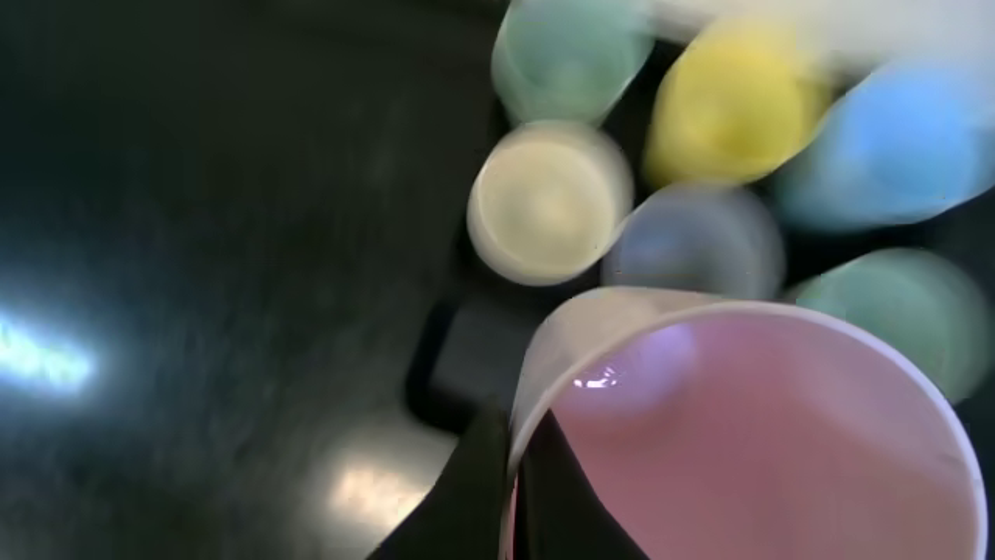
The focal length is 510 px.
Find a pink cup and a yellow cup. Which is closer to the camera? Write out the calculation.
Pink cup: pixel (768, 441), depth ≈ 12.2 cm
Yellow cup: pixel (740, 95), depth ≈ 25.9 cm
Depths: 12.2 < 25.9
Answer: pink cup
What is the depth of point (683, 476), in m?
0.135
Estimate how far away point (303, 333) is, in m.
0.329
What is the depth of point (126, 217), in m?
0.342
